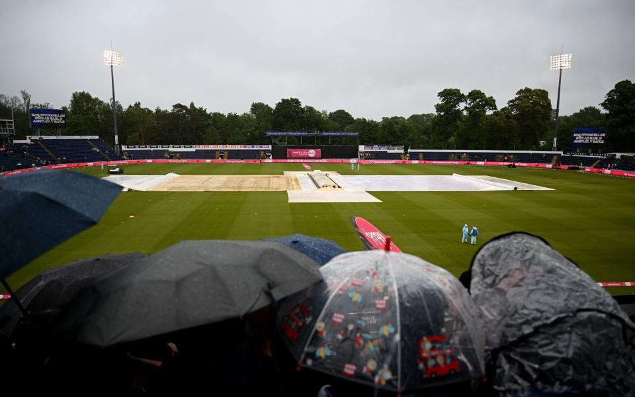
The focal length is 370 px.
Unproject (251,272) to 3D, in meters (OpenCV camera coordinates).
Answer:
(-0.71, 0.80, 3.95)

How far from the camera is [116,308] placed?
3.47 metres

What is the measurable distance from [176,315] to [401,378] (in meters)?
2.10

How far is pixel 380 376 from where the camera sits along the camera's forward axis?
3289mm

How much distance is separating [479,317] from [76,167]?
57.3 metres

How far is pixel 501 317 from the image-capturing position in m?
3.71

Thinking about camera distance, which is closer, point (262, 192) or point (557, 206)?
point (557, 206)

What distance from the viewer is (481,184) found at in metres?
34.3

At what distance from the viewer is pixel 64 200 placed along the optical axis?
13.0ft

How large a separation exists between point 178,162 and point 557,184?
52.4 meters

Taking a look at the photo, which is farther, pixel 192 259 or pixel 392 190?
pixel 392 190

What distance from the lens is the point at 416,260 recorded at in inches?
169

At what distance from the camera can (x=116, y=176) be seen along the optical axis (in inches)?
1539

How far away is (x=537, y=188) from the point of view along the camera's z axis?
3212 centimetres

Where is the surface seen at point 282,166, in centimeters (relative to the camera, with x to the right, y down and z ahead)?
(-530, -480, 5534)

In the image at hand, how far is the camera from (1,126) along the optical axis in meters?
59.2

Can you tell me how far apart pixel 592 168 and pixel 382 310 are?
5875 cm

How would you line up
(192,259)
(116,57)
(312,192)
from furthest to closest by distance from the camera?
(116,57) → (312,192) → (192,259)

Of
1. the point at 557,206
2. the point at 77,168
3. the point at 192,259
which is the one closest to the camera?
the point at 192,259

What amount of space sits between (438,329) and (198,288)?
2358 mm

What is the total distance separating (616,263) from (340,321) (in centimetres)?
1492

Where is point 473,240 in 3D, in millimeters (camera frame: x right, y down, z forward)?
(6613, 1783, 15695)

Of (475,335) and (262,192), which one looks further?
(262,192)
